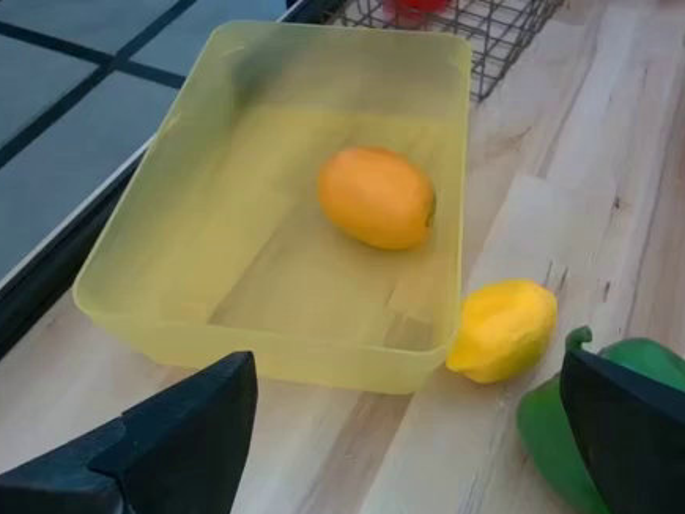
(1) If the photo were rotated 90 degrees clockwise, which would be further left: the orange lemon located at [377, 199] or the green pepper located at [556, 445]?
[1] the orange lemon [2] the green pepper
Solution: [2]
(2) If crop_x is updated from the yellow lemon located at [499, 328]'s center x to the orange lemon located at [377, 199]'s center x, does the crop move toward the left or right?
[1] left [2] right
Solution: [1]
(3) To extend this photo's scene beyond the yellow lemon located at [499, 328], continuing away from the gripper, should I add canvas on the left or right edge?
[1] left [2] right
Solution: [2]
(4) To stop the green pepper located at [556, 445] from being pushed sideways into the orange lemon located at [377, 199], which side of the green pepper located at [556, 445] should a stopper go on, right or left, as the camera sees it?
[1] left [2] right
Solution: [1]
